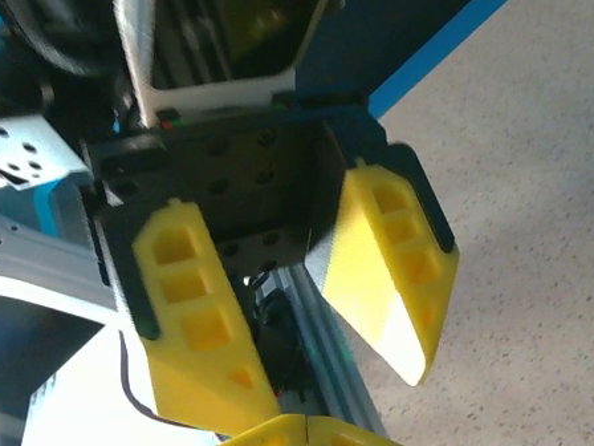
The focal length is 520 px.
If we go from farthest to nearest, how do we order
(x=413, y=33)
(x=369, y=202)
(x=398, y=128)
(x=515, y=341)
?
(x=413, y=33)
(x=398, y=128)
(x=515, y=341)
(x=369, y=202)

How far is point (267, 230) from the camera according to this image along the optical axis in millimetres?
190

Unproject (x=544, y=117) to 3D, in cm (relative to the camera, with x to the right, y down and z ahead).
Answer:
(24.1, -10.3, 50.8)

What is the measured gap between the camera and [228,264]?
19.0 centimetres

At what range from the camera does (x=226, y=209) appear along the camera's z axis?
0.573 ft

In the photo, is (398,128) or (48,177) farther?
(398,128)

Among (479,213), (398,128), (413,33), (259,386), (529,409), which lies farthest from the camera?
(413,33)

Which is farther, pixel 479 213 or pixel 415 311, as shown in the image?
pixel 479 213

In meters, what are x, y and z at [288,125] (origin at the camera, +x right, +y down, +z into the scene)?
(-0.003, -0.030, 0.162)

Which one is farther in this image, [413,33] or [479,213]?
[413,33]

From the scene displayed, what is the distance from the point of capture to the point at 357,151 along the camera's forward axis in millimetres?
162

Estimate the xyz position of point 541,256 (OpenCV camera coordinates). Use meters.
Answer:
(0.203, 0.028, 0.426)

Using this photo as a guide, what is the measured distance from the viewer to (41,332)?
2020 mm

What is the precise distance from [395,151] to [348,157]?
0.017 metres

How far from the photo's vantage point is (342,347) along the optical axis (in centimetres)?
51.5

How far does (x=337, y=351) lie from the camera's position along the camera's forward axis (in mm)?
514

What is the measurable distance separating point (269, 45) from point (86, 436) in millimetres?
778

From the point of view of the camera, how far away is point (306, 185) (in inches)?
7.18

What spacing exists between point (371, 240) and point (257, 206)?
4.7 cm

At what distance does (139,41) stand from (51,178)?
0.157 m

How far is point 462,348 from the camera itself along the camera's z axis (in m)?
0.428

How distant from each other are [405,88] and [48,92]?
56.0 centimetres

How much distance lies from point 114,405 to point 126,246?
28.03 inches
